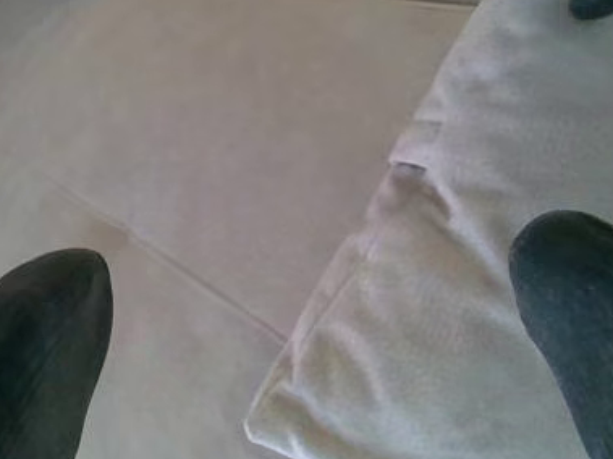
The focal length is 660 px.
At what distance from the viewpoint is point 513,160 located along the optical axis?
0.28 meters

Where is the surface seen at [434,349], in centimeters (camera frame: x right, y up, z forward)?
(5.2, -4.9, 27.9)

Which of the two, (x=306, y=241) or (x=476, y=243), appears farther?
(x=306, y=241)

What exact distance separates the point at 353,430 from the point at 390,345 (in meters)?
0.04

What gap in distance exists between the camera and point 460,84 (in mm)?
292

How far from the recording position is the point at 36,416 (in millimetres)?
71

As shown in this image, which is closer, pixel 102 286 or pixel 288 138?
pixel 102 286

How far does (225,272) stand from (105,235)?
15.6 cm

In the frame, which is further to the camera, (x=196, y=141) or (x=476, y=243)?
(x=196, y=141)

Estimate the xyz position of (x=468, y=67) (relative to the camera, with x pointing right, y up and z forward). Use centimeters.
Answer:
(7.0, 7.1, 29.1)

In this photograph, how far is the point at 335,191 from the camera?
0.47 meters

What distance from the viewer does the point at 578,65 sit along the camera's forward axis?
274 millimetres

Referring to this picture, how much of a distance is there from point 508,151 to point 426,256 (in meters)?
0.06

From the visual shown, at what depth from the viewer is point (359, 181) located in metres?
0.47

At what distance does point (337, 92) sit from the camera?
1.682 feet

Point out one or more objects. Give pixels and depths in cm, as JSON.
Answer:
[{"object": "pillow", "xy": [455, 299], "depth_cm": 27.8}, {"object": "sofa seat", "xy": [217, 107], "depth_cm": 58.0}]

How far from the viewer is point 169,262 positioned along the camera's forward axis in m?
0.53

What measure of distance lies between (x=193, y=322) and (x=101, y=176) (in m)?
0.22
